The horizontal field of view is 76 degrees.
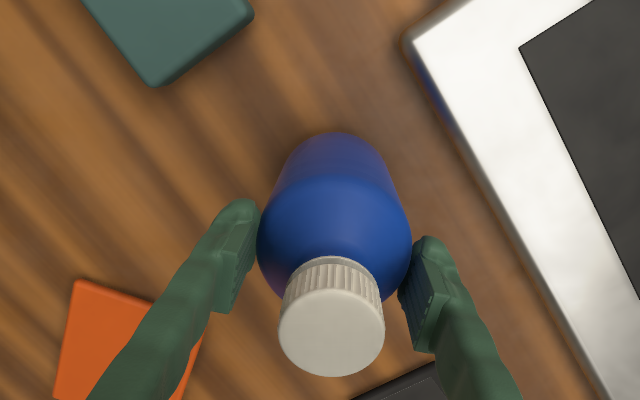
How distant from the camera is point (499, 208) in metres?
0.247

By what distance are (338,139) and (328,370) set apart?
0.413 ft

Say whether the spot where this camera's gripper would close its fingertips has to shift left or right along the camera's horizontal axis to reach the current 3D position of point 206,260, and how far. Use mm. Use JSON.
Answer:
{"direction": "left", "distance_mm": 41}

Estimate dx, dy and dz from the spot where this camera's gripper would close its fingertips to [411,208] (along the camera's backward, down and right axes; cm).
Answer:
(-9.2, -1.8, 5.5)

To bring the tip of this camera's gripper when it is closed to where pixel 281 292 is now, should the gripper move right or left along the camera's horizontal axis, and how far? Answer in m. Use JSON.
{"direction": "left", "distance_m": 0.020}

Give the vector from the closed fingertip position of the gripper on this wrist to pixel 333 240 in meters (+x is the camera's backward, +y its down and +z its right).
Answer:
(0.030, -0.009, 0.000)

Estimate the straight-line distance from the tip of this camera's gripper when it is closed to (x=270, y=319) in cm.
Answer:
15.0

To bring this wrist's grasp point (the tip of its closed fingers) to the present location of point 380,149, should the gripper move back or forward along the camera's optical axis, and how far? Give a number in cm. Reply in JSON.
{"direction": "forward", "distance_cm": 7.9}

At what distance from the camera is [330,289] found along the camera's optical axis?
115mm

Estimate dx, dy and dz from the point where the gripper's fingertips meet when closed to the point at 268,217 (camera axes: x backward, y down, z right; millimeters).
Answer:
(14, -16, -25)

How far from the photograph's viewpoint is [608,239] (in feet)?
0.818

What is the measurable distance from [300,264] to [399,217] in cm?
4.3

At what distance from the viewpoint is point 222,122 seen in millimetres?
253

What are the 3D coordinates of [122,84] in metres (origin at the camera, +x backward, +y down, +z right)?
(-0.248, -0.070, -0.120)

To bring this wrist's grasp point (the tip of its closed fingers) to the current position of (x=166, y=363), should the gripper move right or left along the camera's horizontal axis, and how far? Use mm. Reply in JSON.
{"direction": "left", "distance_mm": 40}

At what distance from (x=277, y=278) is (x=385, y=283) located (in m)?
0.042

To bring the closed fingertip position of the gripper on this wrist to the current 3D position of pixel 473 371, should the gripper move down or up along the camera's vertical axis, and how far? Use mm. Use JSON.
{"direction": "down", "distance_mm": 23}

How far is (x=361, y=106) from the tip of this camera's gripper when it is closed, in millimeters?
108

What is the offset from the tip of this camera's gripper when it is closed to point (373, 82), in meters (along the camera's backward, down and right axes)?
(-0.066, -0.092, 0.027)

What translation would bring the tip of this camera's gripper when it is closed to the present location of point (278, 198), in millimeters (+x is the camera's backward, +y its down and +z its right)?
(14, -24, -21)
